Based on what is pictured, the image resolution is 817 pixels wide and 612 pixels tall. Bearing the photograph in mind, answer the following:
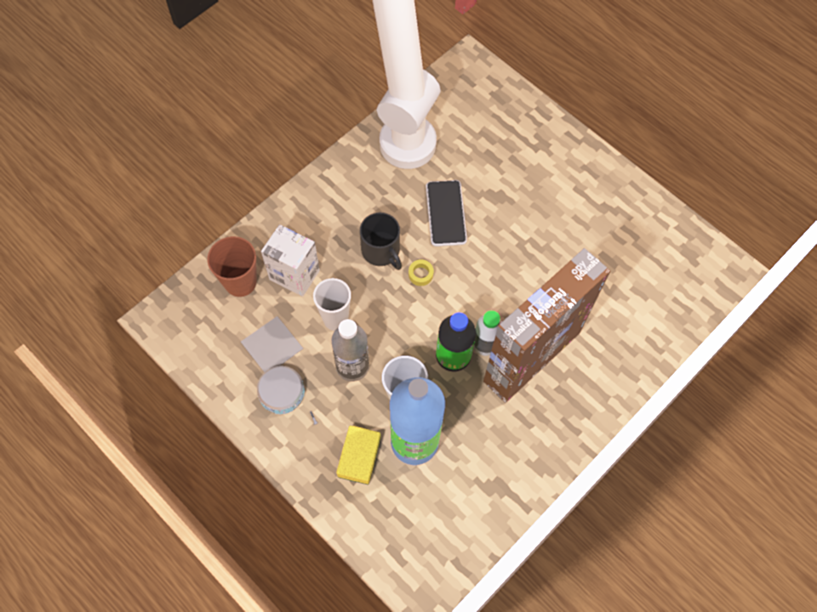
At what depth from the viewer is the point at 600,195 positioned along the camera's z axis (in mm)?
1898

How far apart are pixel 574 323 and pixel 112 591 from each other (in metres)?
1.379

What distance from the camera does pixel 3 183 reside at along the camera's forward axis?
8.952ft

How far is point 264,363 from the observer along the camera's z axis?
68.59 inches

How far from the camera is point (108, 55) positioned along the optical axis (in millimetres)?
2917

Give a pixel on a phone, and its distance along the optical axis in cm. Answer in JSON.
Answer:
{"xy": [446, 213], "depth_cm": 186.8}

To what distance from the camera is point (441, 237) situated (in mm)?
1846

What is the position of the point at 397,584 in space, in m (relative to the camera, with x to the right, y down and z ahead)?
(-0.020, 0.479, 1.587)

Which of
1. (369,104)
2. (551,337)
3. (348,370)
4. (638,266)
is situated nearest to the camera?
(551,337)

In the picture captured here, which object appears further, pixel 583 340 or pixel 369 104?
pixel 369 104

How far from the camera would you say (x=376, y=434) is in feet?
5.431

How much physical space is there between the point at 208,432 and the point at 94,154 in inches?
37.52

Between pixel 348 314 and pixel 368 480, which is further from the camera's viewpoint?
pixel 348 314

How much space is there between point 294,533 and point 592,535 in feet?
2.476

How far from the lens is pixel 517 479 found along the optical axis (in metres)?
1.662

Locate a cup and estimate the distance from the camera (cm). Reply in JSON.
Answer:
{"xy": [234, 264], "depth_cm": 180.4}

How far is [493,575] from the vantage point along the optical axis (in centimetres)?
114.1

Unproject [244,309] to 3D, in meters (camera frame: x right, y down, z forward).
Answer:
(-0.317, 0.007, 1.788)

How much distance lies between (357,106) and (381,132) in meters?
0.977
